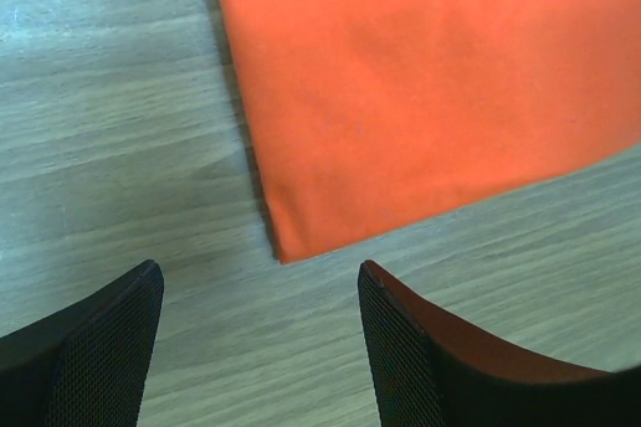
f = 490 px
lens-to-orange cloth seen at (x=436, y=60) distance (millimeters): 179
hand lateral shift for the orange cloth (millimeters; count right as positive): 65
